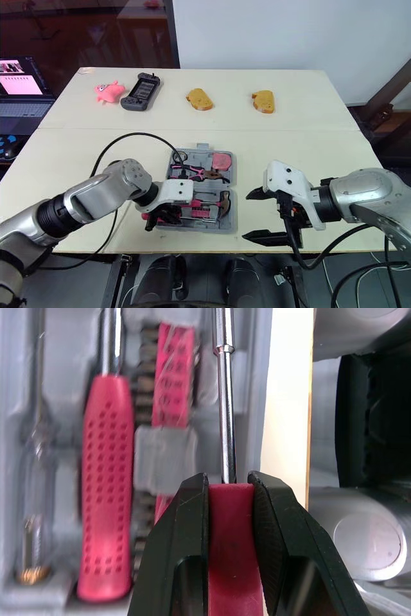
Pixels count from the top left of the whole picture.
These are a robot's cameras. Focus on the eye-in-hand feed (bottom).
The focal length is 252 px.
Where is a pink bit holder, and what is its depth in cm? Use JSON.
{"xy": [174, 372], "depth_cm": 11.7}
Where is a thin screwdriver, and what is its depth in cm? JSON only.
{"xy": [224, 423], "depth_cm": 10.3}
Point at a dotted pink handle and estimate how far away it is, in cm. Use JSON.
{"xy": [103, 482], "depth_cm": 11.3}
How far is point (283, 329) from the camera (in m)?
0.14
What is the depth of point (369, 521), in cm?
24.1
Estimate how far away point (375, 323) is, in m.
0.24
